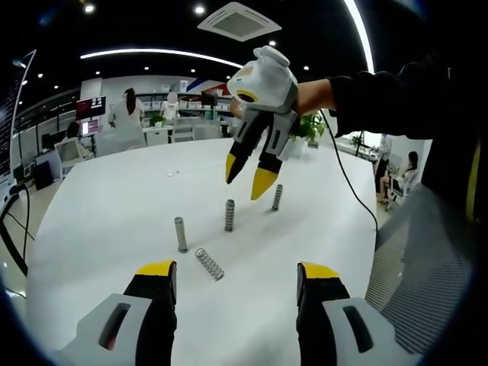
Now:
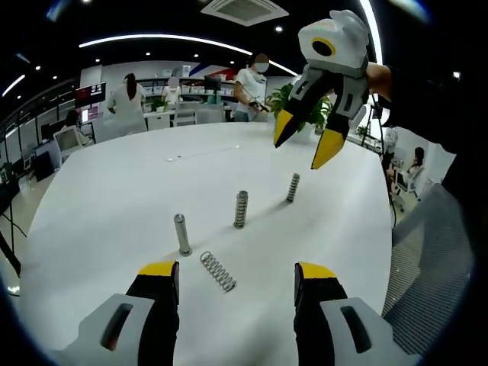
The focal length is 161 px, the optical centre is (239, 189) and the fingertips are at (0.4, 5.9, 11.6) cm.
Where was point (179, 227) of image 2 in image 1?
[178, 227]
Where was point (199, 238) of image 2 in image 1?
[195, 239]
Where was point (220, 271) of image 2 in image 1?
[212, 264]
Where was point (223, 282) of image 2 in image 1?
[214, 273]
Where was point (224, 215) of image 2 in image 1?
[216, 221]
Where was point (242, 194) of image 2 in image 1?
[229, 202]
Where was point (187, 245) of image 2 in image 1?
[184, 243]
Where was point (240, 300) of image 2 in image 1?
[235, 295]
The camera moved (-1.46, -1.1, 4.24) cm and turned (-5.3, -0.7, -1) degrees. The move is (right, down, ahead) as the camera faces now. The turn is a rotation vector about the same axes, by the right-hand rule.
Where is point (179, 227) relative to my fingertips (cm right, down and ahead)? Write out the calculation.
In image 1: (178, 227)
Lens distortion: small
With the camera's turn undone = (178, 227) rotated by (5.3, 0.7, 1) degrees = (181, 210)
Disparity in y = 210 - 227 = -17 px
Pixels from centre = 210 - 189 = 21 px
Depth = (focal length * move down - pixels from centre * move ahead) / disparity = (161 * (-1.1) - 21 * 4.24) / (-17) = (-177.1 - 89.04) / (-17) = -266.14 / (-17) = 15.7 cm
Right of the camera ≈ -6.3 cm
Down from the camera ≈ 3.9 cm
From the fingertips = (right, down, depth) - fingertips = (-6.3, 3.9, 15.7) - (0.4, 5.9, 11.6) = (-6.7, -2.0, 4.1) cm
If I closed now, would that point be between the fingertips? no
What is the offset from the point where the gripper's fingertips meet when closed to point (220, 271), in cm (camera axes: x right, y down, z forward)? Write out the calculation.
In image 1: (212, 264)
Lens distortion: small
With the camera's turn undone = (212, 264) rotated by (5.3, 0.7, 1) degrees = (214, 246)
Disparity in y = 246 - 271 = -25 px
Pixels from centre = 246 - 189 = 57 px
Depth = (focal length * move down - pixels from centre * move ahead) / disparity = (161 * (-1.1) - 57 * 4.24) / (-25) = (-177.1 - 241.68) / (-25) = -418.78 / (-25) = 16.8 cm
Right of the camera ≈ -2.2 cm
Down from the camera ≈ 9.3 cm
From the fingertips = (right, down, depth) - fingertips = (-2.2, 9.3, 16.8) - (0.4, 5.9, 11.6) = (-2.6, 3.4, 5.2) cm
If I closed now, would that point be between the fingertips? no
